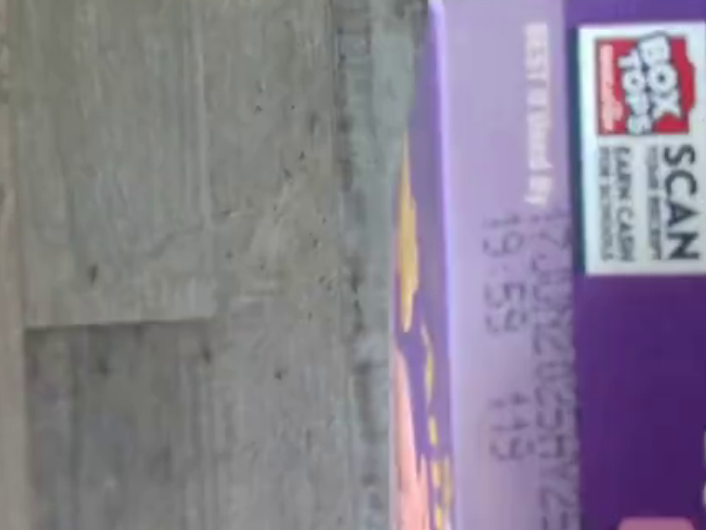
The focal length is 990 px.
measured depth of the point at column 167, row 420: 17.3 inches
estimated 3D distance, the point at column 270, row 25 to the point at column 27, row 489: 9.1 inches
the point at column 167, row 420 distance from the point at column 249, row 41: 6.8 inches
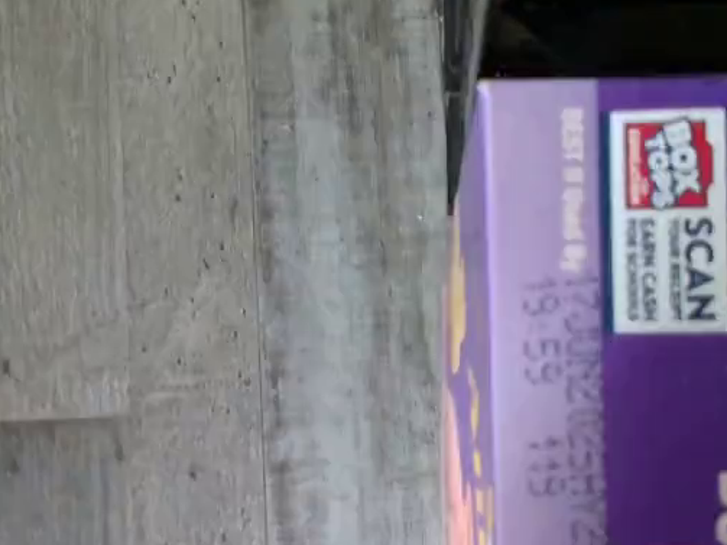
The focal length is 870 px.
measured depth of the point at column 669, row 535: 4.0 inches
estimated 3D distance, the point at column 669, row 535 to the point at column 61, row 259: 13.2 inches
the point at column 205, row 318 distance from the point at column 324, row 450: 3.0 inches
